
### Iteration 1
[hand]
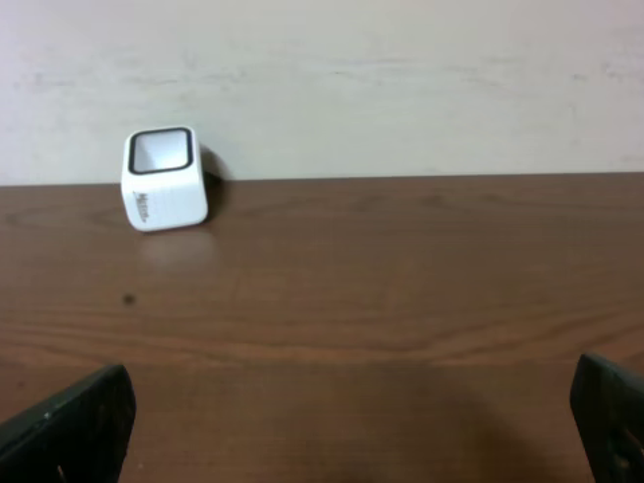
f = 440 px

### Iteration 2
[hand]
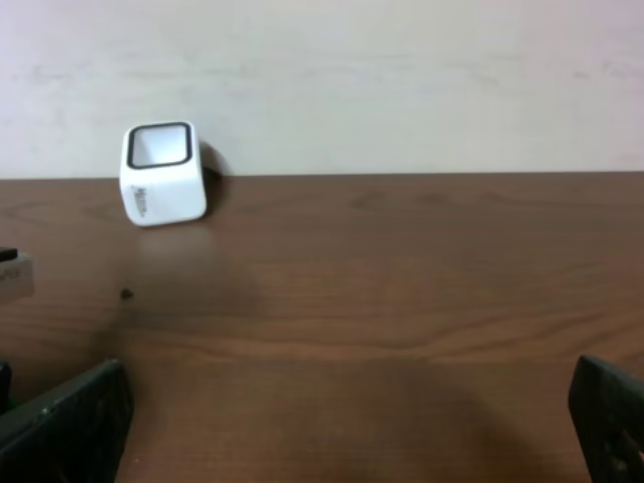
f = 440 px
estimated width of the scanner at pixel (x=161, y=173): 8.9 centimetres
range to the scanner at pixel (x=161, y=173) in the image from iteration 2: 47.7 centimetres
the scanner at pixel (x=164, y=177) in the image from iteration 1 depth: 47.9 centimetres
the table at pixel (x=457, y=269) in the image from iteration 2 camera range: 41.4 centimetres
